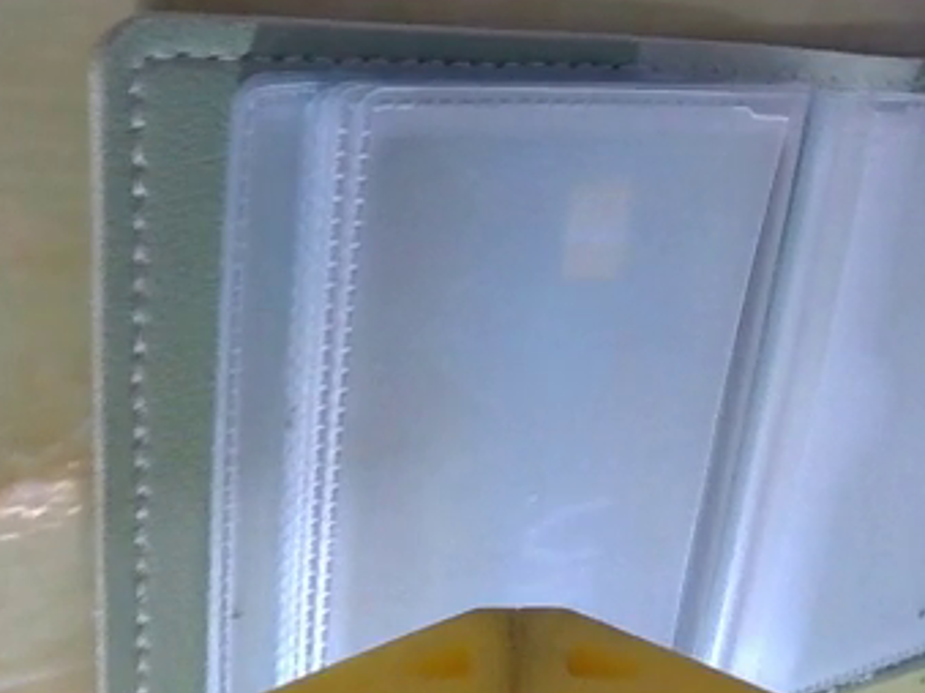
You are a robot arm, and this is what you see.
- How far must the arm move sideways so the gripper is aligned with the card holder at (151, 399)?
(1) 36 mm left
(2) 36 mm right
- 1
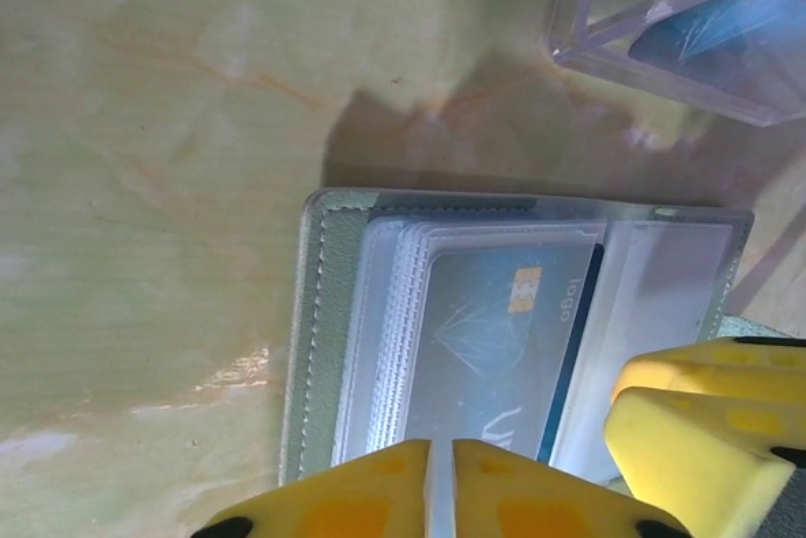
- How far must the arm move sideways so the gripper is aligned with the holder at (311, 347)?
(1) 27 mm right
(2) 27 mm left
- 2
